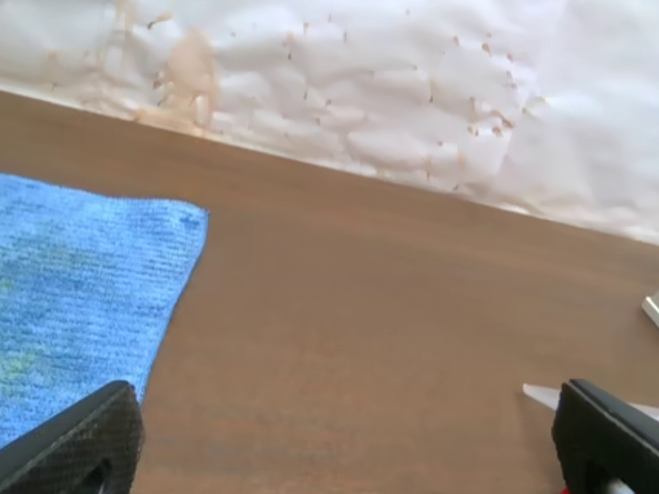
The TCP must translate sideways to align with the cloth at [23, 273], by 0.220m left.
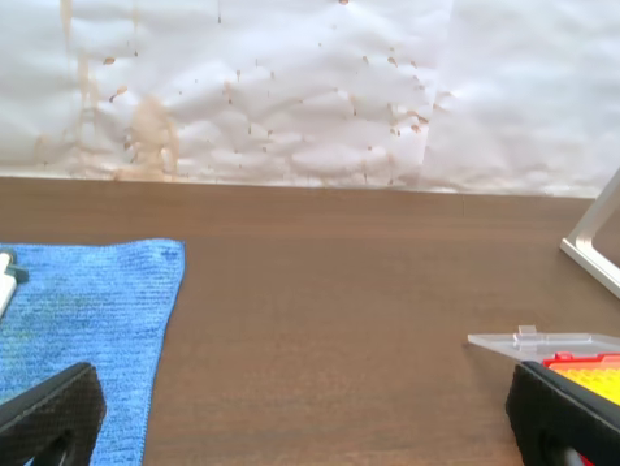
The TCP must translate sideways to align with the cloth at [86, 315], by 0.185m left.
